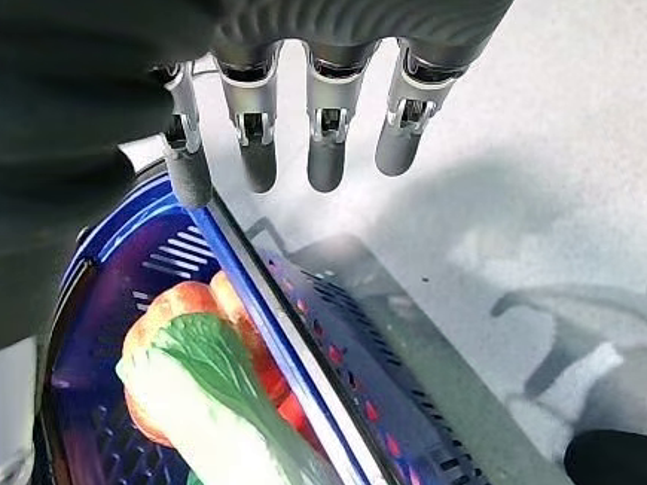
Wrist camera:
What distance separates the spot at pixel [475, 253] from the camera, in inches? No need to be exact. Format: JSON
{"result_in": 25}
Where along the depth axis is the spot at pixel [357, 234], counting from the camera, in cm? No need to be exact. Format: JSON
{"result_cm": 72}
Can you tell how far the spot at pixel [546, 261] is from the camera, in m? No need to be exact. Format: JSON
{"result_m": 0.60}
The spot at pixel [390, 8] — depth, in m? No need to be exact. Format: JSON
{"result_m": 0.08}
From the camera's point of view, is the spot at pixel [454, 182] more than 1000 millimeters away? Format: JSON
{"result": false}
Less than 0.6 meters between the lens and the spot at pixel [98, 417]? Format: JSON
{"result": true}
